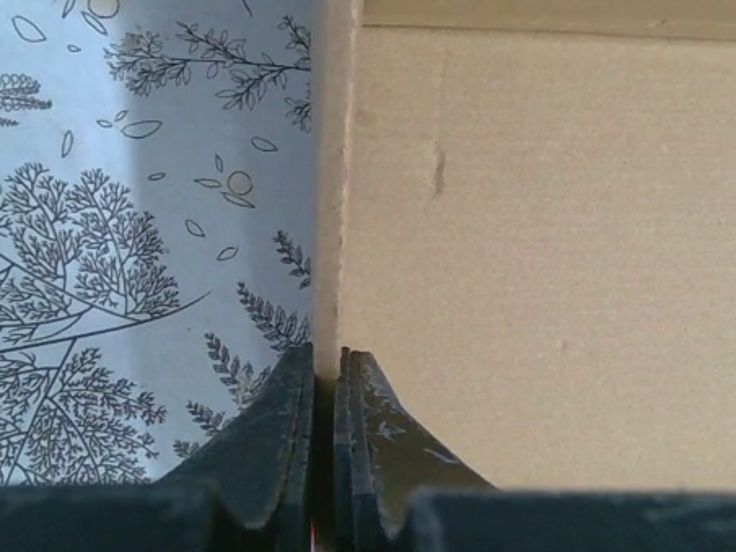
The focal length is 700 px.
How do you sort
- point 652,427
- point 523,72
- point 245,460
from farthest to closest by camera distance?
point 652,427 > point 523,72 > point 245,460

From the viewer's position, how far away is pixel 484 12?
169 mm

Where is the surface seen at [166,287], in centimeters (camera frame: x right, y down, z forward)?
(-5.9, 0.3, 20.2)

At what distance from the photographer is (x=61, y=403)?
19.0 centimetres

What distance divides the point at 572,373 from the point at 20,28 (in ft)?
0.587

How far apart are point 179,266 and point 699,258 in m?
0.149

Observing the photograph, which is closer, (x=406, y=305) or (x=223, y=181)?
(x=406, y=305)

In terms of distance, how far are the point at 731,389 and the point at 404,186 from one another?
11.8cm

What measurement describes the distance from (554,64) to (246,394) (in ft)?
0.421

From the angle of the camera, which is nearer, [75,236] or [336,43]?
[336,43]

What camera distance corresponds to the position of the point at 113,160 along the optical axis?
19.5cm

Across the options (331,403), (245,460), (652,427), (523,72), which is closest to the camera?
(245,460)

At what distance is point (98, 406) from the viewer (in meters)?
0.195

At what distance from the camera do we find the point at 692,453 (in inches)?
8.33

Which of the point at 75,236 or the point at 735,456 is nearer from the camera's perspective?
the point at 75,236

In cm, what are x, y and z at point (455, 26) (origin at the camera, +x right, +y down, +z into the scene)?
(2.2, -6.3, 17.7)

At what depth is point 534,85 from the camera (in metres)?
0.184

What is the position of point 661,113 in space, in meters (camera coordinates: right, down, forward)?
(0.080, -0.044, 0.192)

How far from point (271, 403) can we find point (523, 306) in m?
0.104

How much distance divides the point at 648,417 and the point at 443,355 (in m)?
0.067

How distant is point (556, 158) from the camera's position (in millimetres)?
188

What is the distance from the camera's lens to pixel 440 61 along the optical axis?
7.01 inches

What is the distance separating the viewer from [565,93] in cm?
18.6
